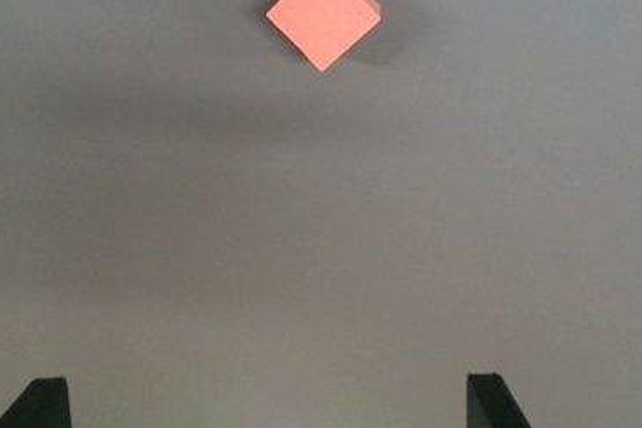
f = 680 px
the orange block lateral position vs fingertips (cm; positive means right) ... 2.4
the orange block above/below tool axis (wrist cam) (cm; count down as positive) ... -11.4
